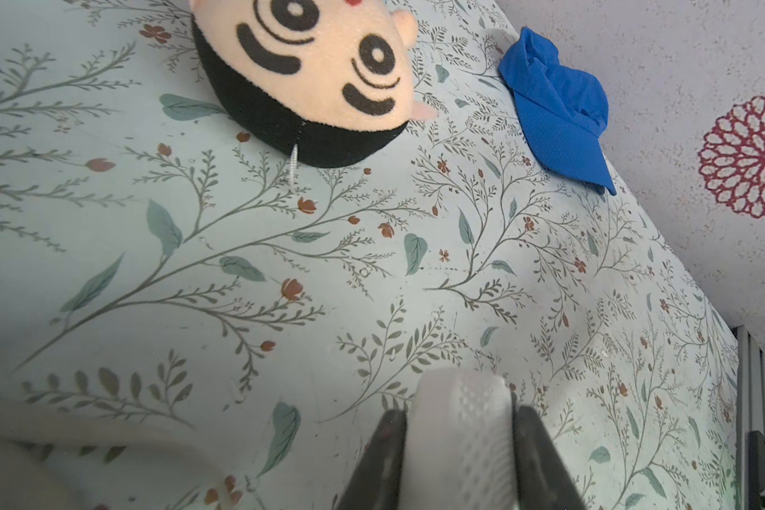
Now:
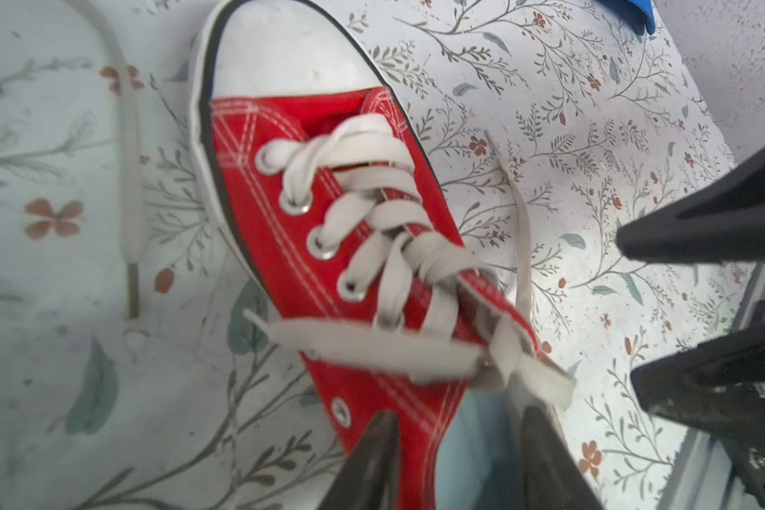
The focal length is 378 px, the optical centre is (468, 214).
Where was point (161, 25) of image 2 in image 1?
[247, 411]
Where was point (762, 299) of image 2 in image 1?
[751, 430]
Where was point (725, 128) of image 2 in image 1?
[682, 252]
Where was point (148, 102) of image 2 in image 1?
out of view
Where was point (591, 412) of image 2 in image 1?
out of view
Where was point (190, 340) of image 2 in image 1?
out of view
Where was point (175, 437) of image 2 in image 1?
out of view
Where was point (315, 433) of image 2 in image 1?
out of view
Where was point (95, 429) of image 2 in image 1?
out of view
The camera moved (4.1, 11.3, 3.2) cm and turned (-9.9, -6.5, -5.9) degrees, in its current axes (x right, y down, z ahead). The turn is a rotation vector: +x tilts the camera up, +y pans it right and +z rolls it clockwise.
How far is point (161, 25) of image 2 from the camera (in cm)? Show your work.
Same point in image 1: (247, 411)
Lens distortion: small, but non-square pixels can throw off triangulation
Depth ~ 15.1 cm
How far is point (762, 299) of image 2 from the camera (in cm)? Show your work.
Same point in image 1: (751, 430)
Lens distortion: small, but non-square pixels can throw off triangulation
Depth ~ 42.0 cm
